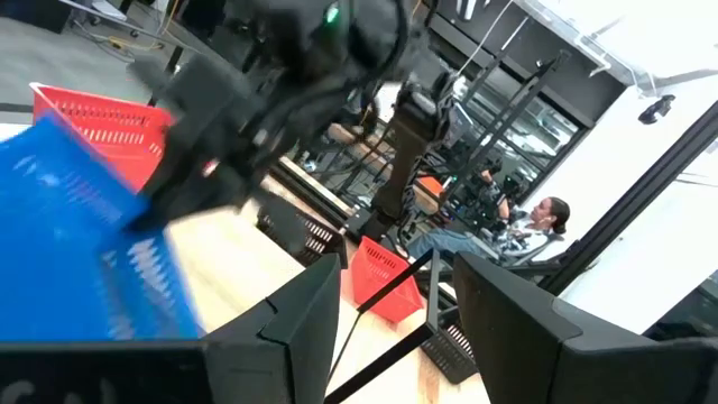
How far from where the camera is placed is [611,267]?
360.0 centimetres

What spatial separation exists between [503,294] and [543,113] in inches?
203.51

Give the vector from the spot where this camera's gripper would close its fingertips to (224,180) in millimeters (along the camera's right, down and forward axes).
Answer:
(-108, -37, 149)

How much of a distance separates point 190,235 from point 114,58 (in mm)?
3586

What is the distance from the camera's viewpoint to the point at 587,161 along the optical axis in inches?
170.86

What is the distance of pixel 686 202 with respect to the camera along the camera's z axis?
133.12 inches

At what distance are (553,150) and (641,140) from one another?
0.920m

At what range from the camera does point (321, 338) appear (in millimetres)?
79

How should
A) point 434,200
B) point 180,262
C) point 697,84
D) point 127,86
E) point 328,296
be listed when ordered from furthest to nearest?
point 697,84 > point 127,86 > point 434,200 > point 180,262 > point 328,296

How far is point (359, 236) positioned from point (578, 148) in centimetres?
465.7

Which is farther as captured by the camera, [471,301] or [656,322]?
[656,322]

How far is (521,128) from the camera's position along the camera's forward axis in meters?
4.672

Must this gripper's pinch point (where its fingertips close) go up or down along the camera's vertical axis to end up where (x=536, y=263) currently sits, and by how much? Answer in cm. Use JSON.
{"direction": "down", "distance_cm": 10.1}

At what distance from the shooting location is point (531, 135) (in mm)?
4650

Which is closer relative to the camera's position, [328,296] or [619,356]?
[619,356]

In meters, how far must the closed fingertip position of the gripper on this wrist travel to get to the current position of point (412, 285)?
0.555

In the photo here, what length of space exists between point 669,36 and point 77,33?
535.0 centimetres

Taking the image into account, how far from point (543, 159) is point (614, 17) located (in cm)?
167.1

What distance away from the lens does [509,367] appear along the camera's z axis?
0.242 feet

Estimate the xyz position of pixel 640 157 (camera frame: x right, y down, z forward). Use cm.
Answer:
(292.6, -50.5, 379.3)

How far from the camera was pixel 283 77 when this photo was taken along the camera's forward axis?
264mm

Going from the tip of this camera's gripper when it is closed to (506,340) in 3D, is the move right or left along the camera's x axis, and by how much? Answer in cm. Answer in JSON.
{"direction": "right", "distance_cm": 2.0}

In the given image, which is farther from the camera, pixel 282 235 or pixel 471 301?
pixel 282 235

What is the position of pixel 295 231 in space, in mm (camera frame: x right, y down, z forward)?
(-46, 18, 250)

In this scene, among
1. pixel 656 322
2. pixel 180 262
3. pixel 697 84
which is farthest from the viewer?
pixel 697 84

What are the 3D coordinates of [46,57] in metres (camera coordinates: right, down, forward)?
(-2.108, -0.985, 2.399)

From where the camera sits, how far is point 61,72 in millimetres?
2364
